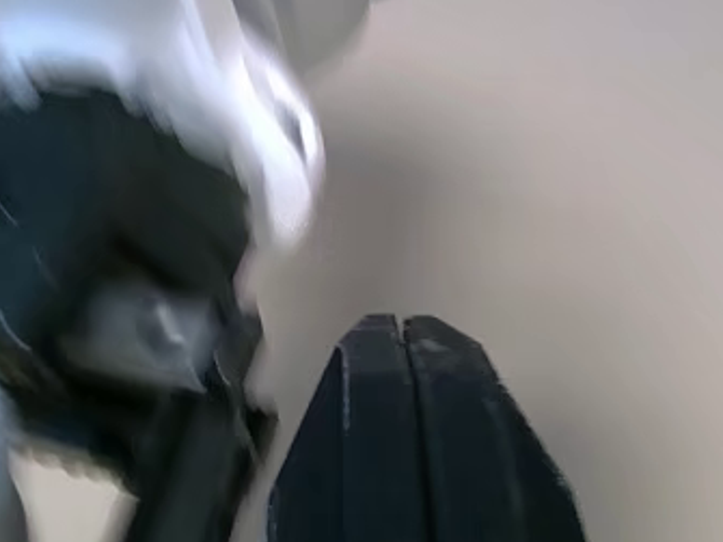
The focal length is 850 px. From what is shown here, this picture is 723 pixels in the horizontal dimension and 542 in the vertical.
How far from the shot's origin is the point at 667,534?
324 millimetres

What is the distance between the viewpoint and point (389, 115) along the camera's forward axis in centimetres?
48.1

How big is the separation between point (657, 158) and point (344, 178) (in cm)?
17.6

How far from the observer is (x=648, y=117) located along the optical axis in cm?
50.4

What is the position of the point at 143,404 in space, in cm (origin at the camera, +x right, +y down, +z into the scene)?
(-3.3, 2.0, 12.8)

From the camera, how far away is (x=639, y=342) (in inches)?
15.22

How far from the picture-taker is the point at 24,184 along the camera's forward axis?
4.85 inches

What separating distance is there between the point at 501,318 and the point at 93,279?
0.284 metres

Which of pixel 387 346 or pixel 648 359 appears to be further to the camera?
pixel 648 359

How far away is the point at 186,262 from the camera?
0.135 m

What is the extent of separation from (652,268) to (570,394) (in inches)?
3.64

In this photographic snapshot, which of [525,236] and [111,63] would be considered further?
[525,236]

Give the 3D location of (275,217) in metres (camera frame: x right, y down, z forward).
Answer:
(-0.016, -0.010, 0.160)

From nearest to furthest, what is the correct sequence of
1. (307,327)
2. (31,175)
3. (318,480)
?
(318,480), (31,175), (307,327)

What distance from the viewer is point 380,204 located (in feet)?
1.415

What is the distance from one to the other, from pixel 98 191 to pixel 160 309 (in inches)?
0.78

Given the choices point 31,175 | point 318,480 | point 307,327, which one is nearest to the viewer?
point 318,480

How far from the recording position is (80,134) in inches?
5.15

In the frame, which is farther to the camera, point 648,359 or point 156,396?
point 648,359

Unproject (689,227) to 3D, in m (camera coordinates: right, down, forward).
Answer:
(0.167, -0.022, 0.441)

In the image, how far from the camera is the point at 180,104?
144 millimetres

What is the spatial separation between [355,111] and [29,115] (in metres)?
0.359
